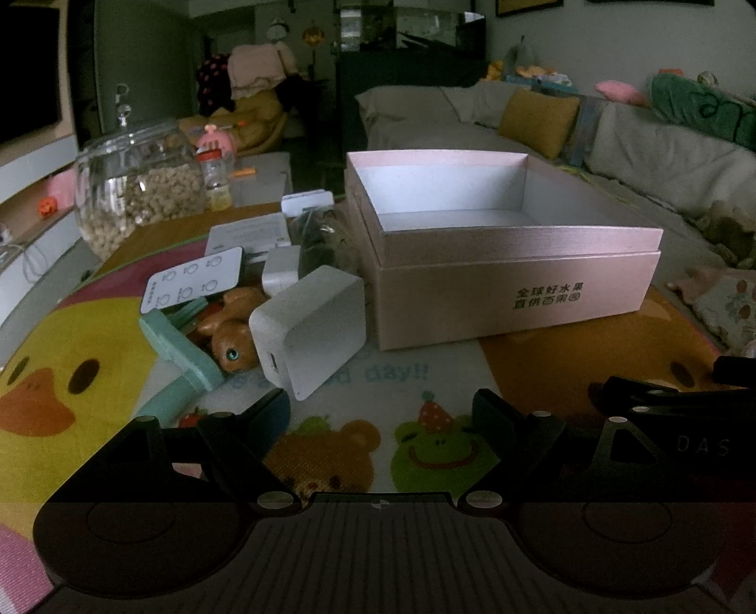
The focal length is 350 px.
Down or up in the picture: which way must the small bottle go to end up at the white charger block at (312, 335)?
1: down
2: up
1
To reach the white remote, does the white charger block at (312, 335) need to go left or right, judging by the image?
1: right
2: left
2
To place the white remote at the small bottle, would a person move it down or up in the picture?
1: down
2: up
2
For the dark bag at (326, 241) to reach the location of the white remote at (196, 283), what distances along the camera's left/right, up/down and forward/back are needed?
1: 8.2 cm to the right, 3.4 cm up, 4.4 cm back
2: 8.2 cm to the left, 3.4 cm up, 4.4 cm back
3: 8.2 cm to the right, 3.4 cm down, 4.4 cm back
4: 8.2 cm to the left, 3.4 cm down, 4.4 cm back
4
Is the width of the white charger block at (312, 335) under 3 cm?
1: No
2: Yes
1
Moving the dark bag at (326, 241) so it sits at the orange toy: farther from the camera, or closer to the camera?
1: closer
2: farther
1
how far and which way, in camera directions (left/right, up/down, forward/back), is the smaller white adapter at (281, 271) from the white charger block at (312, 335)?
1: 2.7 cm to the right, 3.3 cm up, 4.5 cm forward
2: 2.7 cm to the left, 3.3 cm down, 4.5 cm forward
3: 2.7 cm to the right, 3.3 cm down, 4.5 cm forward
4: 2.7 cm to the left, 3.3 cm up, 4.5 cm forward
4
